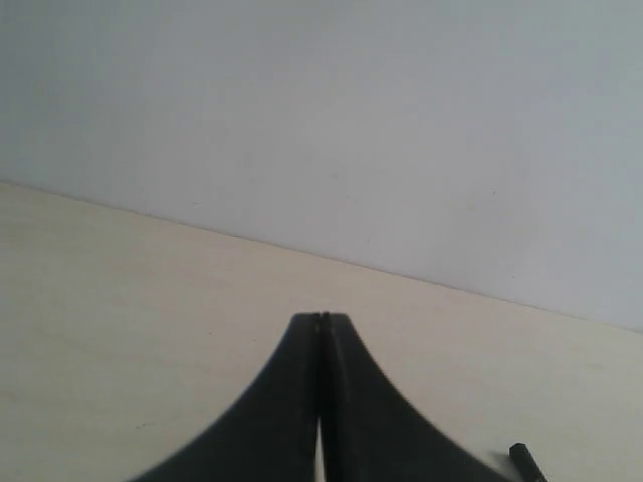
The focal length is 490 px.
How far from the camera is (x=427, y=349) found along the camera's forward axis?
0.567 m

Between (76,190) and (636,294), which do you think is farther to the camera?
(636,294)

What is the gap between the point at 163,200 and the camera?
66.1cm

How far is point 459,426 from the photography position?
46.1 cm

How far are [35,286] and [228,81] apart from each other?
0.999 ft

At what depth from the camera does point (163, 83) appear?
593 mm

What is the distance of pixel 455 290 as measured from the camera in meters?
0.743

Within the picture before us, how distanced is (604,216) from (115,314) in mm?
641

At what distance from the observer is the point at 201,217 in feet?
2.212

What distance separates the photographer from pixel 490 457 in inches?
17.10

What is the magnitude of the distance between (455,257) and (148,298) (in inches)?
17.03

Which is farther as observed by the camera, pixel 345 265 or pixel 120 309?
pixel 345 265

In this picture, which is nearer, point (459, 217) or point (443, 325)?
point (443, 325)

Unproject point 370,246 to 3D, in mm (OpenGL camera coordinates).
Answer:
(73, -40, -709)

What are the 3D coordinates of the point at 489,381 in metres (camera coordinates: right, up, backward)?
(0.186, -0.177, -0.544)

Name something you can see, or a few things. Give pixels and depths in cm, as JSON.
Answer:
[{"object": "marker", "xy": [521, 458], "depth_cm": 43.7}, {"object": "pale table", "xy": [111, 290], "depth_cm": 50.1}]

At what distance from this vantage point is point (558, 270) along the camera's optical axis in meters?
0.740
